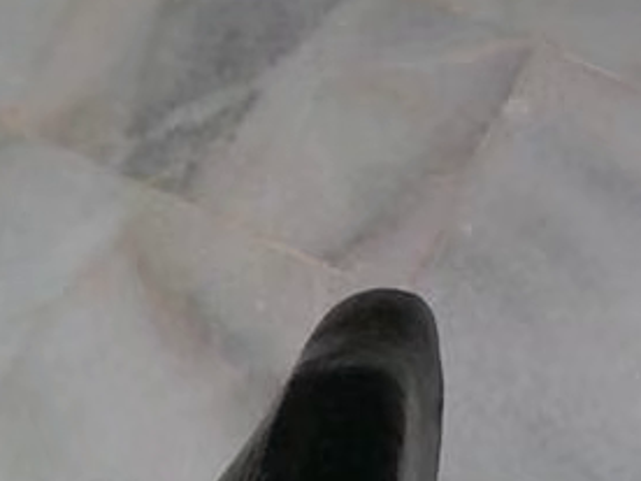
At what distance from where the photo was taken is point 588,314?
0.702 m

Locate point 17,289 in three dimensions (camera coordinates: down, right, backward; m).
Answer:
(0.045, -0.262, -0.884)

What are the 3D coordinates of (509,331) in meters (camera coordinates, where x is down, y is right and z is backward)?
(0.071, 0.147, -0.718)

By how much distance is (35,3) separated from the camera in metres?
0.988

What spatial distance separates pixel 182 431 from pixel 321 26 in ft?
1.239

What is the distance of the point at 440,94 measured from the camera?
814mm

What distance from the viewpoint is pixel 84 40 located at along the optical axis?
3.132 ft

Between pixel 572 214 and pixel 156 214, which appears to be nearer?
pixel 572 214

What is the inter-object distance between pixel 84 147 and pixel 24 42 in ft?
0.461

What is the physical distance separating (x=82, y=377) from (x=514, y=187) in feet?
1.297

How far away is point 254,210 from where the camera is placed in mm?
833

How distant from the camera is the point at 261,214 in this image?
0.829 metres

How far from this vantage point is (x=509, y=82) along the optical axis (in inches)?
31.39

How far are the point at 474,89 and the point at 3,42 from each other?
0.474 m

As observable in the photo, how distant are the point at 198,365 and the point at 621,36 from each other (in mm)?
449

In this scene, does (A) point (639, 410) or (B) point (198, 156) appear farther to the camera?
(B) point (198, 156)

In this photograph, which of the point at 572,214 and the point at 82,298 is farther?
the point at 82,298

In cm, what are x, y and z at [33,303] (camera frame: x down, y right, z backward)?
(5.6, -24.5, -87.3)

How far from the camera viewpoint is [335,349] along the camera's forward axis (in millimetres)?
76

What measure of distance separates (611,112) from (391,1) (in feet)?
0.764

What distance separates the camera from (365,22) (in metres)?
0.865
